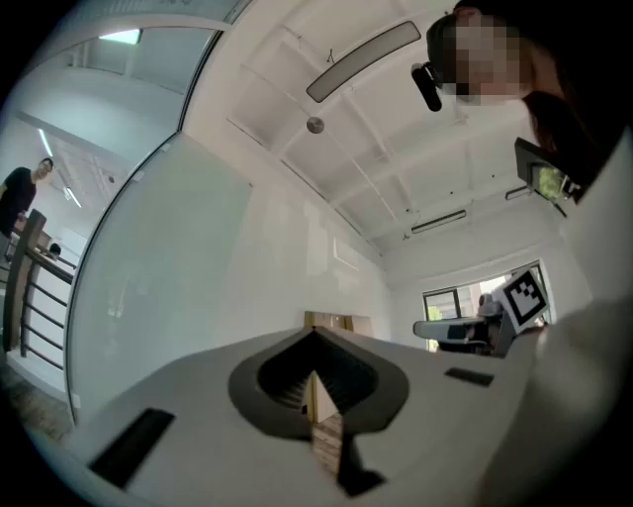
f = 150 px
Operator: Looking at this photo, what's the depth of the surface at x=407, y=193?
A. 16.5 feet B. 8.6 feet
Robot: B
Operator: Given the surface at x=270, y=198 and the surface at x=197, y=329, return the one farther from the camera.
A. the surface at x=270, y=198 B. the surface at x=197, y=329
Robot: A
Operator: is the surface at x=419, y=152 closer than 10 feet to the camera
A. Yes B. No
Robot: A
